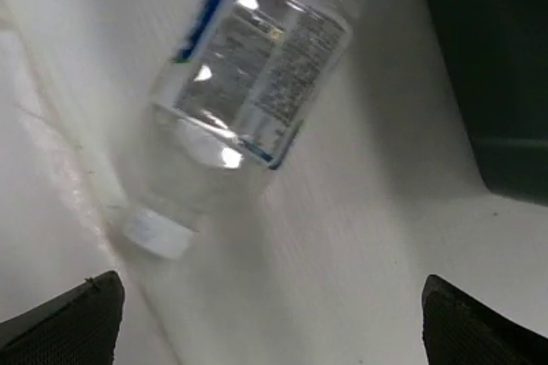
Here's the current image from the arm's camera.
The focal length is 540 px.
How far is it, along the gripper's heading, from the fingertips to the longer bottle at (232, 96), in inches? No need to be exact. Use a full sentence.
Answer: In the pointing direction, the distance still to close between the jaws and the longer bottle at (232, 96) is 4 inches.
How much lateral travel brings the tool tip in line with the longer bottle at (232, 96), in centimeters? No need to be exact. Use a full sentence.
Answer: Seen from the wrist camera, the longer bottle at (232, 96) is offset from the fingertips by 2 centimeters left.
